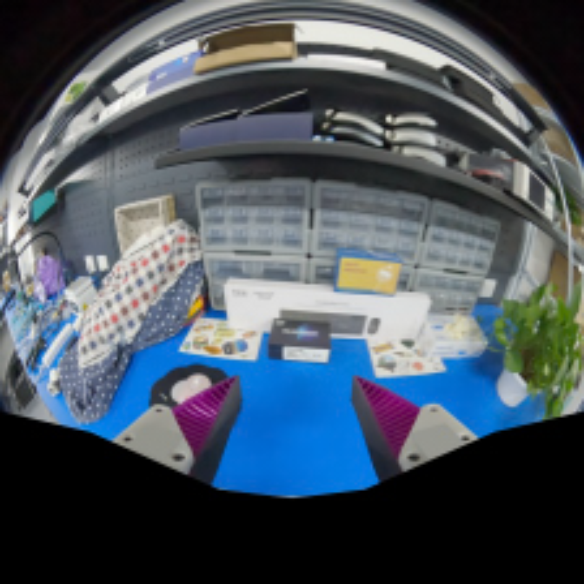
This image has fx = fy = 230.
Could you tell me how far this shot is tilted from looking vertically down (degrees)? about 59°
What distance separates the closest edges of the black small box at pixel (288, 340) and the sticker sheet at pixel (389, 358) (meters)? about 0.111m
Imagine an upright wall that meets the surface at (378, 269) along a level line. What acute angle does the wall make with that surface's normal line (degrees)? about 87°
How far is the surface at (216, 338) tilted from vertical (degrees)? about 89°
